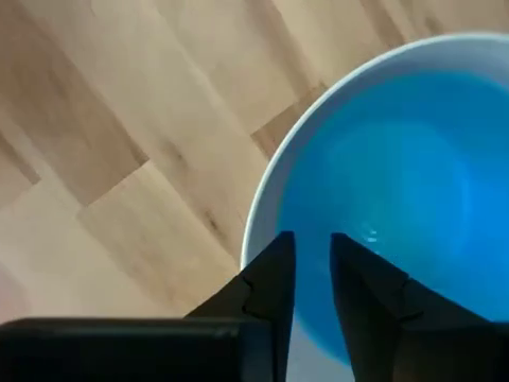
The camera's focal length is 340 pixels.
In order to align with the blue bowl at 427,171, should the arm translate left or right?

right

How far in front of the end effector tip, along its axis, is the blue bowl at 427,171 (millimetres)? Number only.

65

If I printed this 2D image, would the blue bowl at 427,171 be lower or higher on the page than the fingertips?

higher

